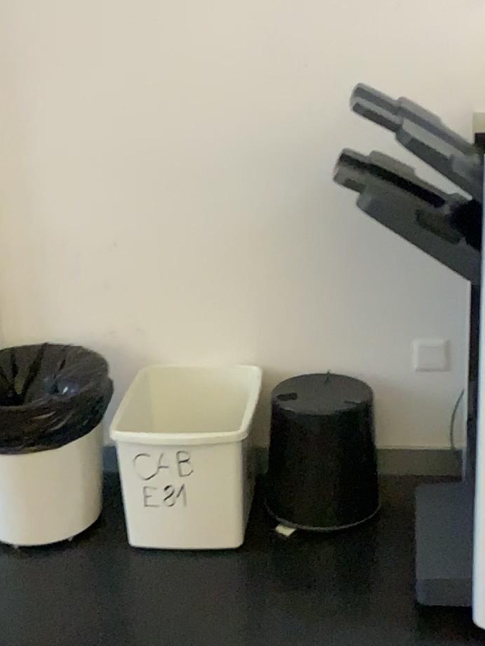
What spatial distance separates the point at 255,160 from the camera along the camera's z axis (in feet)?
8.85

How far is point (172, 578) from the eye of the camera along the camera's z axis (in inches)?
101

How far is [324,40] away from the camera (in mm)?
2570

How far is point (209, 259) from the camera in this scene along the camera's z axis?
2.81 meters

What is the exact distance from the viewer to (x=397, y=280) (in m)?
2.78

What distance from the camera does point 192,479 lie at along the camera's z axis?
2586 mm

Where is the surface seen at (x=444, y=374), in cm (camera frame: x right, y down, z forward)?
(52, 13, 285)

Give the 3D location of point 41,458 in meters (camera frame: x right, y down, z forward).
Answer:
(-0.46, 0.31, 2.60)

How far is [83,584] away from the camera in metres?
2.55

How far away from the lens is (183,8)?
2582 mm

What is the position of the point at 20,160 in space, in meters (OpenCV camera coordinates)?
(-0.55, -0.40, 2.77)

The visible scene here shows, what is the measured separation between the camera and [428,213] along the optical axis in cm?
211
